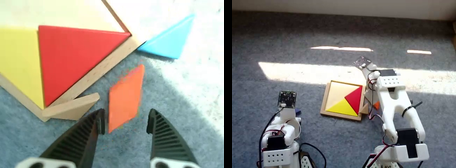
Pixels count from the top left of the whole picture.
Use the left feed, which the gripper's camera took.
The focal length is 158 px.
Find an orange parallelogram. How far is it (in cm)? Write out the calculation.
Location: (125, 97)
Edges: (108, 96), (140, 100)
Apparent span = √((140 − 108)² + (100 − 96)²) = 32 px
Real span ≈ 2.9 cm
Distance = focal length × real span ÷ apparent span = 158 × 2.9 ÷ 32 = 14.3 cm
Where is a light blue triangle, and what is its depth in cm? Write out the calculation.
Location: (170, 38)
Edges: (165, 30), (180, 55)
Apparent span = √((180 − 165)² + (55 − 30)²) = 29 px
Real span ≈ 2.3 cm
Distance = focal length × real span ÷ apparent span = 158 × 2.3 ÷ 29 = 12.5 cm
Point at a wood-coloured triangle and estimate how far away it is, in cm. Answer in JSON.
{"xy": [70, 107], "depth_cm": 14.0}
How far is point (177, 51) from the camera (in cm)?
12.5
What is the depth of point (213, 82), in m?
0.145
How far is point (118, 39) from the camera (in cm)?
12.1
